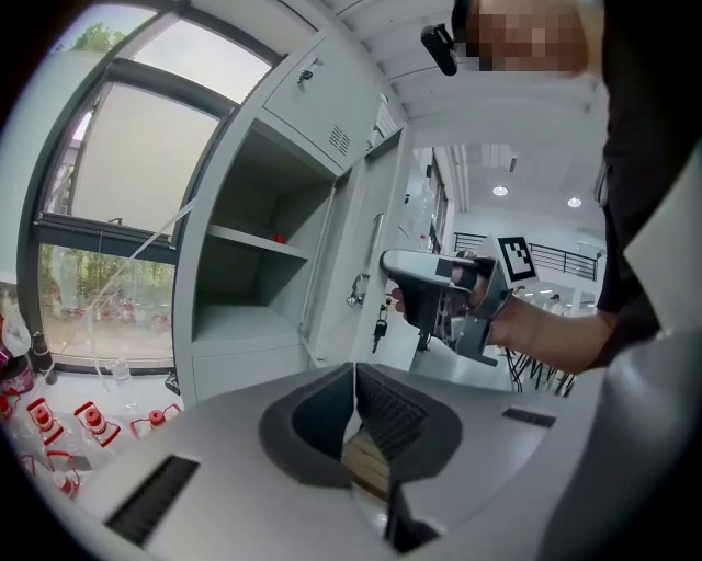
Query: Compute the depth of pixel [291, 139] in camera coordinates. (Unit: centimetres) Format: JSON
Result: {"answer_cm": 26.7}
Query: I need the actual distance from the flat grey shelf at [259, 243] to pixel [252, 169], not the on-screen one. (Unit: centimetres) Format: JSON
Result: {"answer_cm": 30.3}
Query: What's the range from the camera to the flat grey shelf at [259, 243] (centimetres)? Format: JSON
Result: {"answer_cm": 30.1}
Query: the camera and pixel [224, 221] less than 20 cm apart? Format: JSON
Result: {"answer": false}
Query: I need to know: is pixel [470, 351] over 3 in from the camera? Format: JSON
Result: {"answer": true}
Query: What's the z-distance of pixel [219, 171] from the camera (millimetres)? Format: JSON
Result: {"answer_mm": 193}
